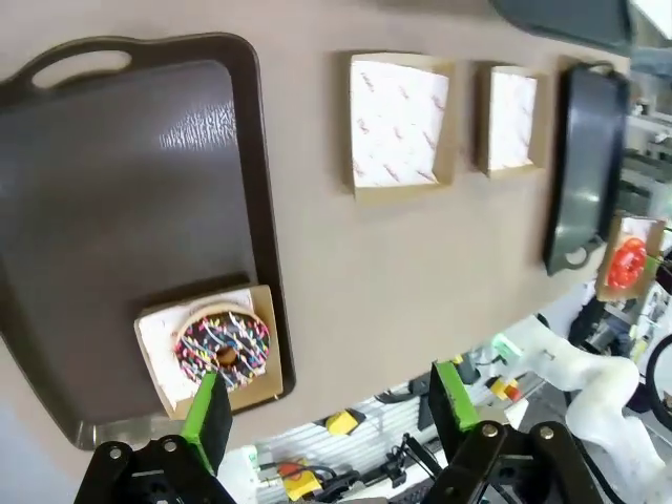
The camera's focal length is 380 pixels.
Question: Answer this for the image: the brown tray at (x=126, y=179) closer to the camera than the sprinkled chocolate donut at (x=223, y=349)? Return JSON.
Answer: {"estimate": true}

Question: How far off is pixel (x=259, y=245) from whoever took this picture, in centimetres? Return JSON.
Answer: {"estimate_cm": 35.7}

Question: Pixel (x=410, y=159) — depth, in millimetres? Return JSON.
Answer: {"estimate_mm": 407}

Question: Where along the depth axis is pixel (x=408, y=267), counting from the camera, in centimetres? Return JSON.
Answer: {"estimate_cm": 47.3}

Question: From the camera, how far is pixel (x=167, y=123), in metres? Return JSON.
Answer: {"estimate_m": 0.279}

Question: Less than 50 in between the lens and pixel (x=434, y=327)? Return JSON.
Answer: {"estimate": true}

